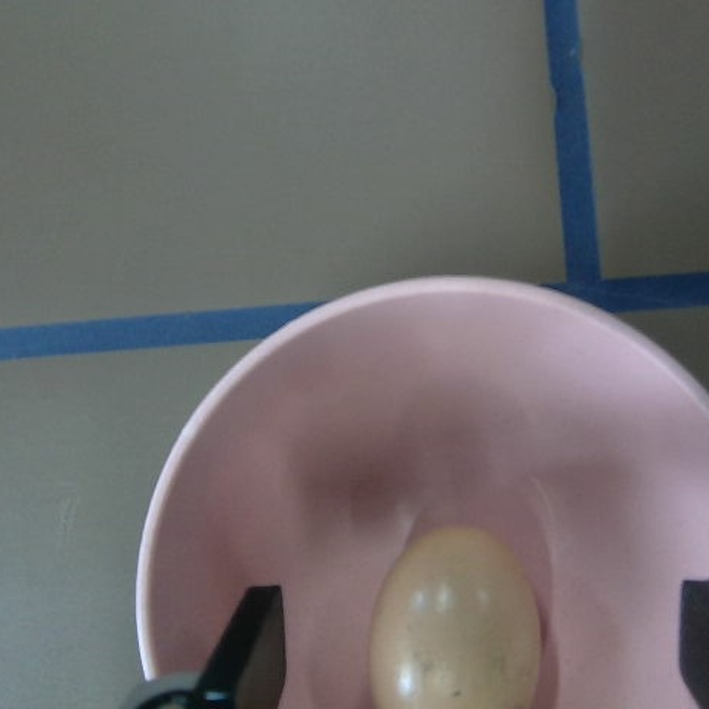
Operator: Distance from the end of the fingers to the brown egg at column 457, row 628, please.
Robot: 0.010 metres
